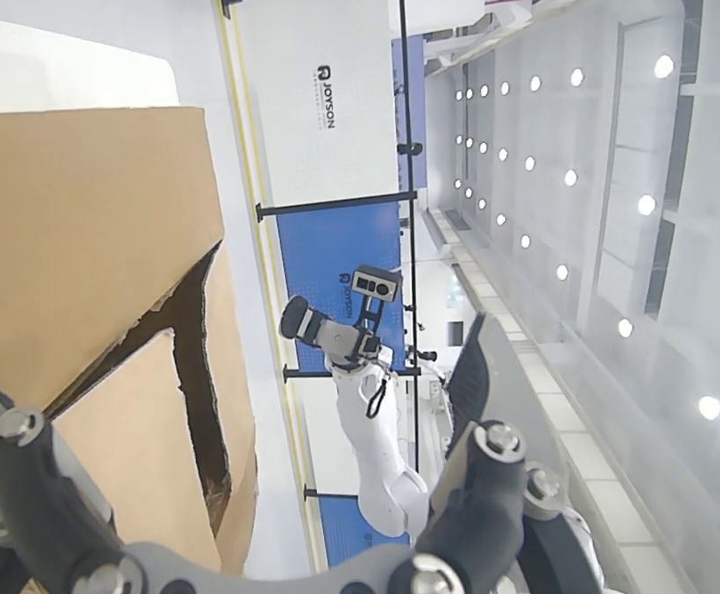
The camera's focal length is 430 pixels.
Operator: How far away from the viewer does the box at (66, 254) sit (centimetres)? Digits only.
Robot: 16.4
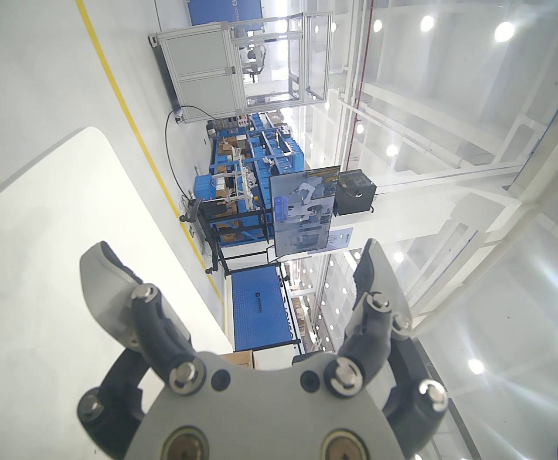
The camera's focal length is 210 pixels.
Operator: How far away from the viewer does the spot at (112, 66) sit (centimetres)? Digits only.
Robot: 136.9
